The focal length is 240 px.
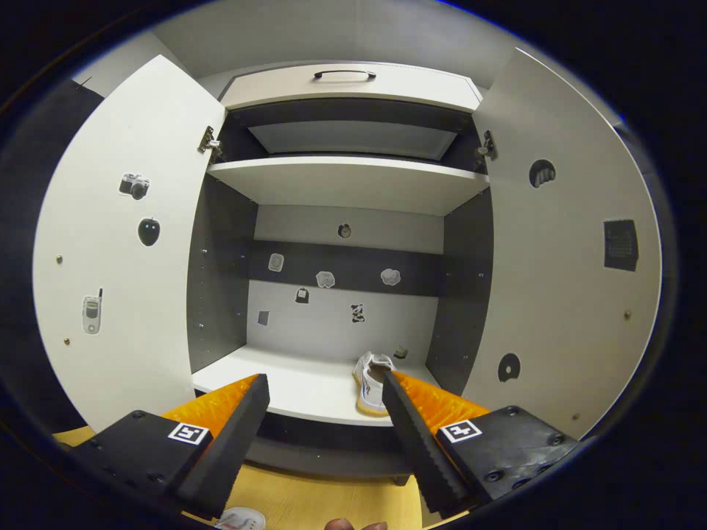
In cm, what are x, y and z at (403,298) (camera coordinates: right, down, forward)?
(12.8, 9.6, 59.0)

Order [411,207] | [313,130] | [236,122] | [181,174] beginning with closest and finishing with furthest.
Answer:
[181,174]
[236,122]
[313,130]
[411,207]

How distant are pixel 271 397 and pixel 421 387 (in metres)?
0.346

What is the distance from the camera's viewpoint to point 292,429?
1.428 feet

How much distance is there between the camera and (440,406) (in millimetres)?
92

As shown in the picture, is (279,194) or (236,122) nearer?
(236,122)

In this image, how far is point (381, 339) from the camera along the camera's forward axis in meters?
0.584

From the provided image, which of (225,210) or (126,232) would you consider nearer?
(126,232)

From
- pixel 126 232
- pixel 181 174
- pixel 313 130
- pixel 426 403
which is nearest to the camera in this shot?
pixel 426 403

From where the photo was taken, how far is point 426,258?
59.4 centimetres

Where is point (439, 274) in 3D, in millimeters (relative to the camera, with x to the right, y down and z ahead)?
(225, 28, 588)

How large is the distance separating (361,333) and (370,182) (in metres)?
0.409

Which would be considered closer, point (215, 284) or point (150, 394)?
point (150, 394)

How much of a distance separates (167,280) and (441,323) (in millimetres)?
561

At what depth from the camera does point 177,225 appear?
0.271 meters

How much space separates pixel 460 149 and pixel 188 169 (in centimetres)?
51.3

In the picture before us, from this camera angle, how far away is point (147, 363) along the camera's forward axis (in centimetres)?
20.5

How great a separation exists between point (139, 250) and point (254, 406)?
0.847 ft

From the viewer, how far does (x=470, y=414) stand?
0.078 metres

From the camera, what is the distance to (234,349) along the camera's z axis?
1.694ft

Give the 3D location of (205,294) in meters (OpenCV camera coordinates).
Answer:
(-0.279, 0.064, 0.381)

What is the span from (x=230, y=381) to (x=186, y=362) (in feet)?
0.335

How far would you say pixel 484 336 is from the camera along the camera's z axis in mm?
283
